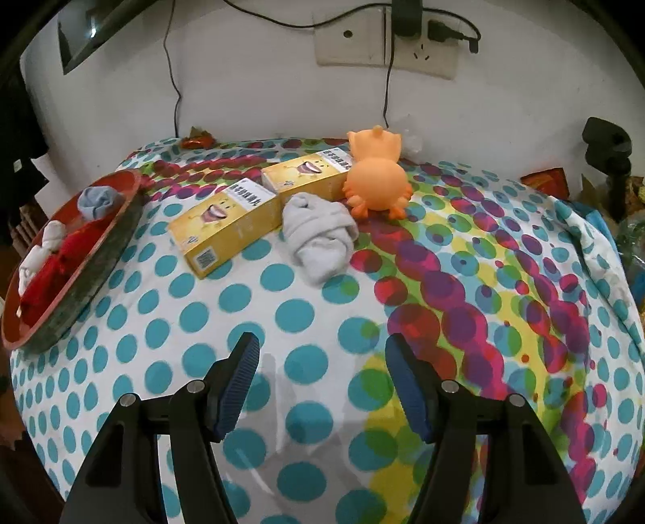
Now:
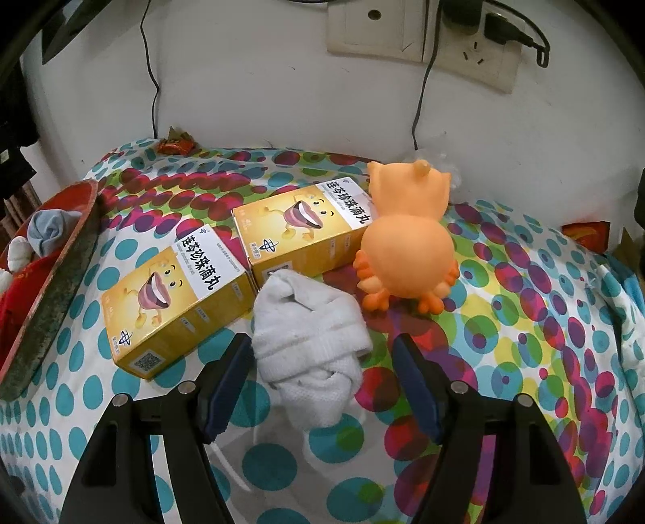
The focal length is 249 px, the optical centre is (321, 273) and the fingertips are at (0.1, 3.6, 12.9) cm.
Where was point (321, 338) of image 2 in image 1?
[325, 218]
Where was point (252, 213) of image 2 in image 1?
[276, 169]
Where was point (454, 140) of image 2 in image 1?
[416, 119]
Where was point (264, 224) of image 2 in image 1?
[285, 173]
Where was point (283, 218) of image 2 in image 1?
[296, 170]
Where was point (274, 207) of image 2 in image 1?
[290, 165]
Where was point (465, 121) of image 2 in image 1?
[422, 104]
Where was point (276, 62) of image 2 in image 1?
[279, 73]
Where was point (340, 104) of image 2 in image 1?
[328, 101]
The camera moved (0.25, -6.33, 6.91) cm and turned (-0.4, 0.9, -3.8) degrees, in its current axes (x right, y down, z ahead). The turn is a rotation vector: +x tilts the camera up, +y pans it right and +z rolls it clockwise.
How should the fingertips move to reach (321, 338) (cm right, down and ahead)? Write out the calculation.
Match in image 1: (325, 218)
Lens distortion: small
Without the rotation = (325, 218) rotated by (0.4, -0.9, 3.8) degrees = (325, 216)
Parallax in y = 216 − 338 = -122 px
Pixels from centre = 216 − 273 = -57 px
Depth = (focal length × move down − pixels from centre × move ahead) ÷ parallax = (249 × (-6.33) − (-57) × 6.91) ÷ (-122) = (-1576.17 − (-393.87)) ÷ (-122) = -1182.3 ÷ (-122) = 9.7 cm
Right of the camera = (x − centre x) × depth ÷ focal length = (321 − 321) × 9.7 ÷ 249 = 0.0 cm
Down from the camera = (y − centre y) × depth ÷ focal length = (338 − 273) × 9.7 ÷ 249 = 2.5 cm
Offset = (right, down, depth) − fingertips = (0.0, 2.5, 9.7) − (0.1, 3.6, 12.9) = (-0.1, -1.1, -3.2) cm
Between the fingers? no
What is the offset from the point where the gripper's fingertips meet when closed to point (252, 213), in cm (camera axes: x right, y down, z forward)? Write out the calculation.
Match in image 1: (276, 169)
Lens distortion: too large to triangulate
Estimated depth ≈ 14.0 cm
Right of the camera ≈ -4.1 cm
Down from the camera ≈ -3.6 cm
Offset = (right, down, depth) − fingertips = (-4.1, -3.6, 14.0) − (0.1, 3.6, 12.9) = (-4.2, -7.2, 1.1) cm
Between the fingers? no
